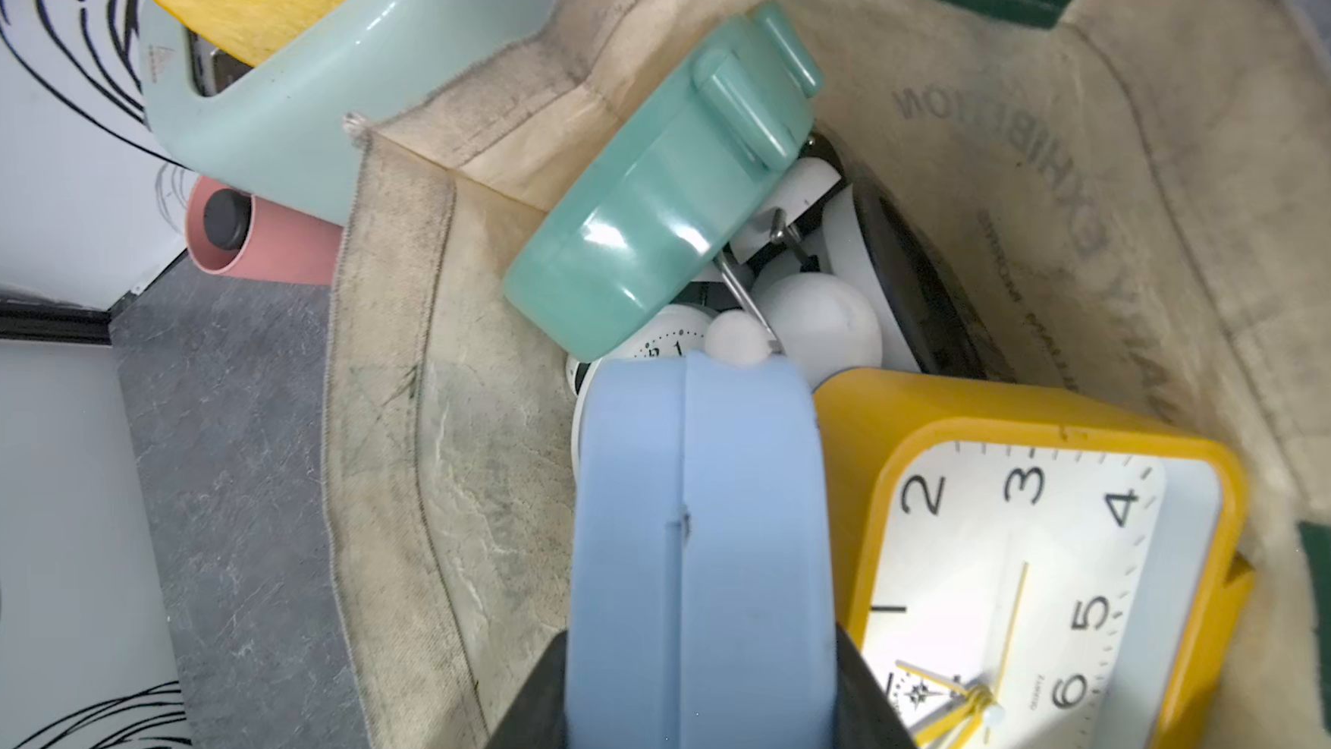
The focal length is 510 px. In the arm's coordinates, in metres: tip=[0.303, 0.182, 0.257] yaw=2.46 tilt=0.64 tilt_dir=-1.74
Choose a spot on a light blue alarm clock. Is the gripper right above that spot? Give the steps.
Light blue alarm clock: pixel (700, 540)
Going straight down, the gripper lands at: (698, 653)
Error right in the image ≈ 0.008 m
Error up in the image ≈ 0.025 m
Image right, in the arm's axes = (cos(yaw), sin(yaw)) = (cos(2.46), sin(2.46)) = (-0.777, 0.630)
Image up, in the arm's axes = (-sin(yaw), cos(yaw)) = (-0.630, -0.777)
Move = error right * image right + error up * image up = 0.008 * (-0.777, 0.630) + 0.025 * (-0.630, -0.777) = (-0.022, -0.014) m
New position = tip + move = (0.303, 0.182) + (-0.022, -0.014) = (0.281, 0.168) m
Distance to move = sqrt((-0.022)^2 + (-0.014)^2) = 0.026 m
Lined up (within 0.02 m)? 0.026 >= 0.02, so no
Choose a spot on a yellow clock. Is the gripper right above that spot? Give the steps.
Yellow clock: pixel (1030, 556)
Going straight down, the gripper lands at: (698, 653)
Error right in the image ≈ 0.066 m
Error up in the image ≈ 0.010 m
Image right, in the arm's axes = (cos(yaw), sin(yaw)) = (cos(2.46), sin(2.46)) = (-0.777, 0.630)
Image up, in the arm's axes = (-sin(yaw), cos(yaw)) = (-0.630, -0.777)
Move = error right * image right + error up * image up = 0.066 * (-0.777, 0.630) + 0.010 * (-0.630, -0.777) = (-0.058, 0.034) m
New position = tip + move = (0.303, 0.182) + (-0.058, 0.034) = (0.245, 0.216) m
Distance to move = sqrt((-0.058)^2 + 0.034^2) = 0.067 m
Lined up (within 0.02 m)? 0.067 >= 0.02, so no
